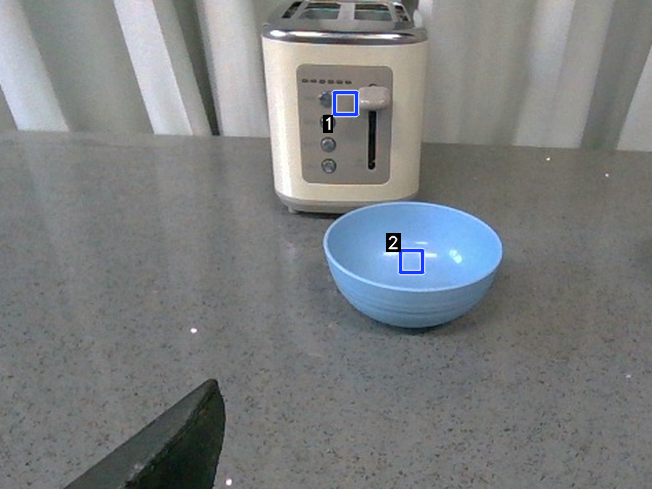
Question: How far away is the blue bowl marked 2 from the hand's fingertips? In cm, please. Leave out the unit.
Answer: 37.7

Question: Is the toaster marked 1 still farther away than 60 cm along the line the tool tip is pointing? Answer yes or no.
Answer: no

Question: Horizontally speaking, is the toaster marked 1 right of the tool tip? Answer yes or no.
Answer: no

